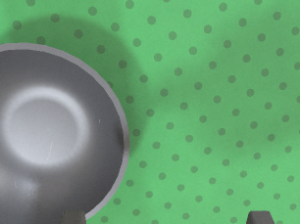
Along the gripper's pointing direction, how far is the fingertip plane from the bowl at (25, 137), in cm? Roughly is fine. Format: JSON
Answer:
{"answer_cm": 6}
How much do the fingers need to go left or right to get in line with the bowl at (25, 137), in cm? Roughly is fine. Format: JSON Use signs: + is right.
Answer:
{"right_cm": -8}
